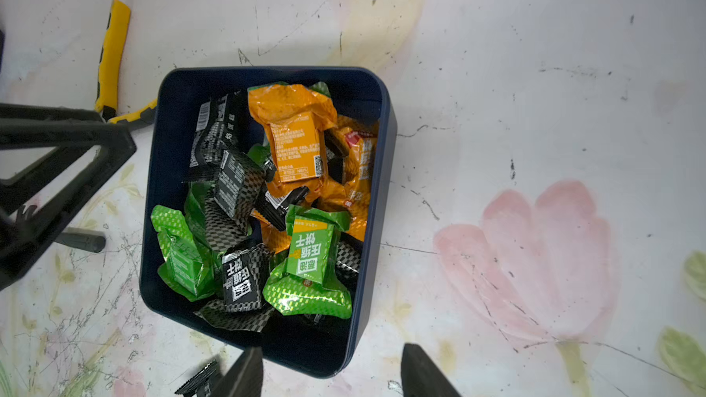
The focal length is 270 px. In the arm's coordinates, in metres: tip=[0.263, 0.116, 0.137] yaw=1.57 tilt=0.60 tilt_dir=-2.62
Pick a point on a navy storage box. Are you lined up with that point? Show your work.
Navy storage box: pixel (350, 82)
Where the gripper would land if lowered straight down: (380, 287)
Error right in the picture ~ -0.014 m
Error up in the picture ~ 0.138 m
Picture right, in the arm's axes = (cos(yaw), sin(yaw)) = (cos(1.57), sin(1.57)) = (0.001, 1.000)
Picture up, in the arm's axes = (-sin(yaw), cos(yaw)) = (-1.000, 0.001)
Move = error right * picture right + error up * picture up = -0.014 * (0.001, 1.000) + 0.138 * (-1.000, 0.001) = (-0.138, -0.014) m
Goal = tip + move = (0.263, 0.116) + (-0.138, -0.014) = (0.125, 0.102) m
Length of the move = sqrt((-0.138)**2 + (-0.014)**2) = 0.139 m
Lined up (within 0.02 m)? 0.139 >= 0.02, so no
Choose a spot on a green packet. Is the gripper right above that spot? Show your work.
Green packet: pixel (305, 288)
Where the gripper would land if lowered straight down: (380, 287)
Error right in the picture ~ -0.048 m
Error up in the picture ~ 0.004 m
Picture right, in the arm's axes = (cos(yaw), sin(yaw)) = (cos(1.57), sin(1.57)) = (0.001, 1.000)
Picture up, in the arm's axes = (-sin(yaw), cos(yaw)) = (-1.000, 0.001)
Move = error right * picture right + error up * picture up = -0.048 * (0.001, 1.000) + 0.004 * (-1.000, 0.001) = (-0.004, -0.048) m
Goal = tip + move = (0.263, 0.116) + (-0.004, -0.048) = (0.259, 0.068) m
Length of the move = sqrt((-0.004)**2 + (-0.048)**2) = 0.048 m
Lined up (within 0.02 m)? 0.048 >= 0.02, so no
